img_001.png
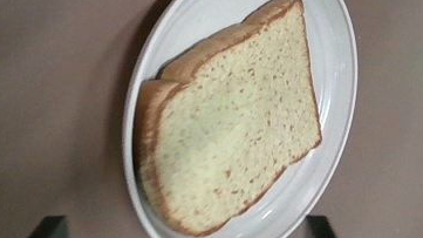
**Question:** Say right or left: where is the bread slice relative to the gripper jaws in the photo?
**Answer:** Right.

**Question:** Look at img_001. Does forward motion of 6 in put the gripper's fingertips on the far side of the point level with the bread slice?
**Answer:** Yes.

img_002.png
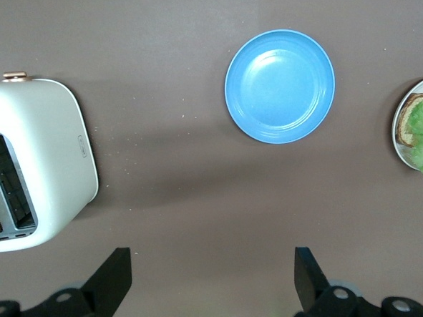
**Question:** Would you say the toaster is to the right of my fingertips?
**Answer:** No.

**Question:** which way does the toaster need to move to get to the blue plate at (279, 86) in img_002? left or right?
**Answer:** Right.

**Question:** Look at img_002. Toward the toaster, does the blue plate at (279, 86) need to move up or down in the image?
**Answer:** Down.

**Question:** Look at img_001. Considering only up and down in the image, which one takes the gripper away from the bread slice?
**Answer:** Down.

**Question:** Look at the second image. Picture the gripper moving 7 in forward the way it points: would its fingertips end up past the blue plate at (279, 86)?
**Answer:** No.

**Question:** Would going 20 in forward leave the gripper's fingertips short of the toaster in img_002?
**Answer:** No.

